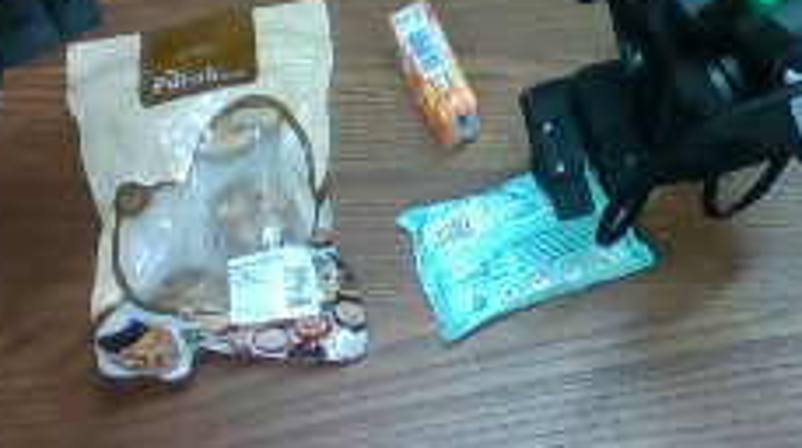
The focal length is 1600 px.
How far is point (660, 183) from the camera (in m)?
0.762
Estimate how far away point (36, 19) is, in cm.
68.0
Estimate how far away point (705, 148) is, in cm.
73.5
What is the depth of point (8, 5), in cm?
67.5
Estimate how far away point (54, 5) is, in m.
0.702
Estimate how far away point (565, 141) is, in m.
0.775
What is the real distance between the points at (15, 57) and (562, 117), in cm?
25.3
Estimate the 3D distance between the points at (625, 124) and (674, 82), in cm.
4.7
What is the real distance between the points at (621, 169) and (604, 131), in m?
0.020
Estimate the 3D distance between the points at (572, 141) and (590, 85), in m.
0.031
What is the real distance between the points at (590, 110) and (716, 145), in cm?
6.8
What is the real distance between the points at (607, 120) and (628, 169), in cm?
2.5
